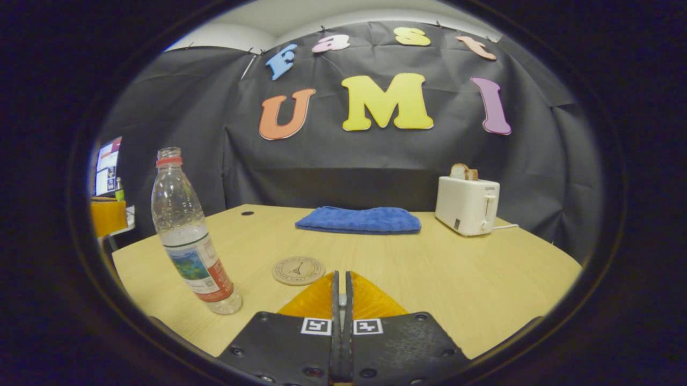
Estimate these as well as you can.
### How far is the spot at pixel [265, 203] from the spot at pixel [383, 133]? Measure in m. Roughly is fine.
Approximately 0.71 m

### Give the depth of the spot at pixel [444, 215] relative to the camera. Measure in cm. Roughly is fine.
Approximately 50 cm

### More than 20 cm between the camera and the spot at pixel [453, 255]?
Yes

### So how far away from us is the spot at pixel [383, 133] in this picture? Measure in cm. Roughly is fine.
Approximately 61 cm

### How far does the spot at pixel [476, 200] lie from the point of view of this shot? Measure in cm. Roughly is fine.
Approximately 35 cm

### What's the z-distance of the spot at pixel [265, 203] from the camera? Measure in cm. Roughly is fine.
Approximately 91 cm

